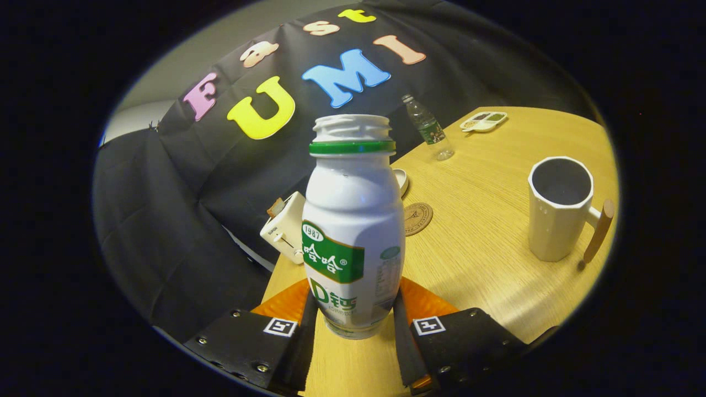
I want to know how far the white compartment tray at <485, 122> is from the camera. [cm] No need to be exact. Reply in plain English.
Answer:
In camera coordinates, the white compartment tray at <485, 122> has a depth of 43 centimeters.
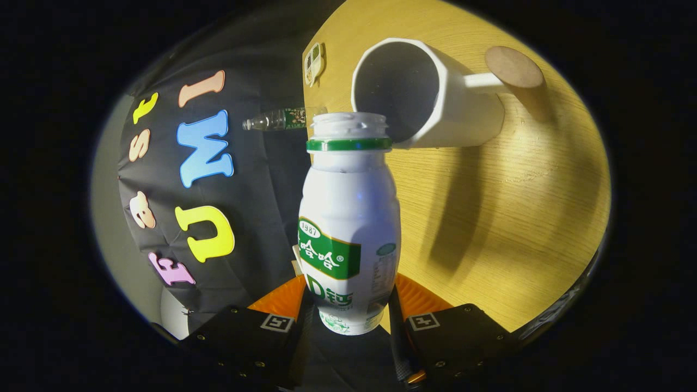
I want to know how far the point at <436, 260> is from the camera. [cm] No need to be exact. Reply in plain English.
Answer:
In camera coordinates, the point at <436, 260> has a depth of 18 centimeters.
